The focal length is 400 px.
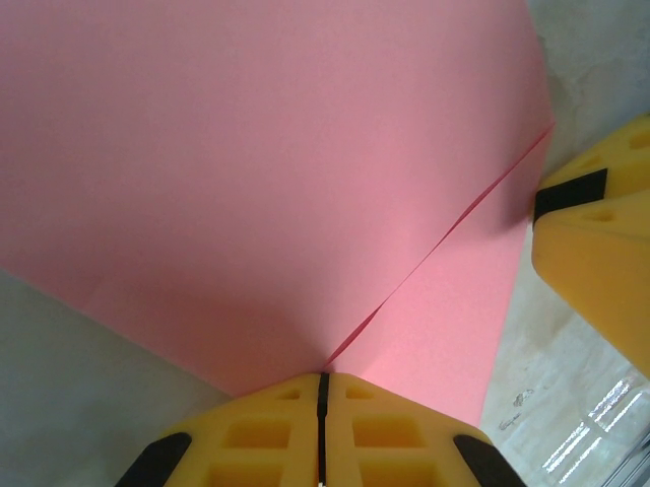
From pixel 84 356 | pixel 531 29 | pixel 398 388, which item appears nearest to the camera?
pixel 84 356

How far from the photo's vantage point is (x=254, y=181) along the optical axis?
0.223 ft

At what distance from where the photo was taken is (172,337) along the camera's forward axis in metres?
0.071

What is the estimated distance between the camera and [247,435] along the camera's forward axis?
0.071 metres

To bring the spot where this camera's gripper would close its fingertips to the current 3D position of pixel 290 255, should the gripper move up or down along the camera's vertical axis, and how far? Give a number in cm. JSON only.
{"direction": "up", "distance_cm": 3.3}

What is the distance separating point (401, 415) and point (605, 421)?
0.192 meters

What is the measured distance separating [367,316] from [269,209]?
3.7cm

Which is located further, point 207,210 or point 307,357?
point 307,357

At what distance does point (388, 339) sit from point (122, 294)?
2.43 inches

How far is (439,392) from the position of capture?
0.117m

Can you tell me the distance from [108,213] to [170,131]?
1.5 cm

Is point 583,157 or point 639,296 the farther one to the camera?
point 583,157

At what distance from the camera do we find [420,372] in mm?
110

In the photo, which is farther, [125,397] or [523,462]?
[523,462]

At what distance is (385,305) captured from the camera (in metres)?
0.094

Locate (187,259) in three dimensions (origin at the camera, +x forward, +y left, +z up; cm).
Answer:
(6.7, 2.2, -0.2)

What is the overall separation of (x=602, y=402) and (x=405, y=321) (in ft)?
0.505

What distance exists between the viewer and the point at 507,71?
0.087 meters

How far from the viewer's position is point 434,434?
0.063 m

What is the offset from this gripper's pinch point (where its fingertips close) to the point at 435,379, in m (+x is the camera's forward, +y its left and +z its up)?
(0.021, -0.033, -0.004)

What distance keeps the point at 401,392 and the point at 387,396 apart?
3.5 cm

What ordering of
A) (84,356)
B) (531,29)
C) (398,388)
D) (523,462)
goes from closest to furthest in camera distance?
(84,356) → (531,29) → (398,388) → (523,462)

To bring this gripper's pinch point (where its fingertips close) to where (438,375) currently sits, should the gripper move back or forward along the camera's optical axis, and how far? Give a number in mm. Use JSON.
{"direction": "forward", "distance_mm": 21}

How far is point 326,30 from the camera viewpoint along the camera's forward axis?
0.065m

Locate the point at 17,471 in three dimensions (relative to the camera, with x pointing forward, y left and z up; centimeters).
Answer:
(6.6, 5.0, -3.7)

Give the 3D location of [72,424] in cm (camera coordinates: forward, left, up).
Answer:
(6.7, 4.2, -3.0)

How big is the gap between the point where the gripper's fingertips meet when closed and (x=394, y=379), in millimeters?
22
